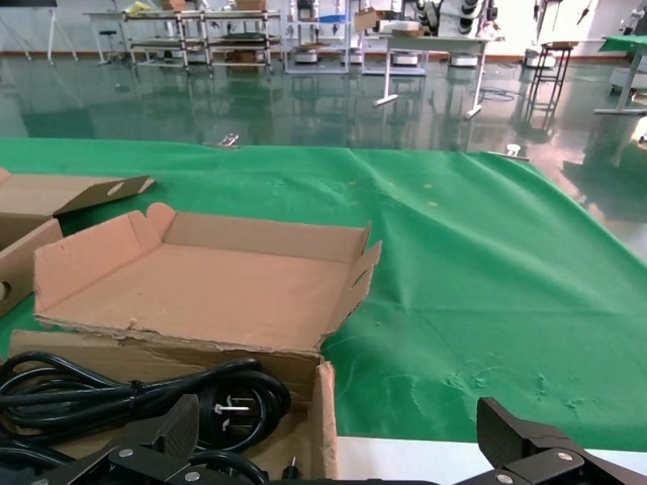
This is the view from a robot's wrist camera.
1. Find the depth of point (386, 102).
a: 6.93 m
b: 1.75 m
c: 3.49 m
c
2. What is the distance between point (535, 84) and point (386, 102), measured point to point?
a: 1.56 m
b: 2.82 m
a
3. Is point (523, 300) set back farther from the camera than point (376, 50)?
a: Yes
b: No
b
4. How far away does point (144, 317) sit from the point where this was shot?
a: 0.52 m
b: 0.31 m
b
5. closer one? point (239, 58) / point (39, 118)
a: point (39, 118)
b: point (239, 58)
a
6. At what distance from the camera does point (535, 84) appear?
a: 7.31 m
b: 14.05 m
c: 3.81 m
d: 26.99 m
c
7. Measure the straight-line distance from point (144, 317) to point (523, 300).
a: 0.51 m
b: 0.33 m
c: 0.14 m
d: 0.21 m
b
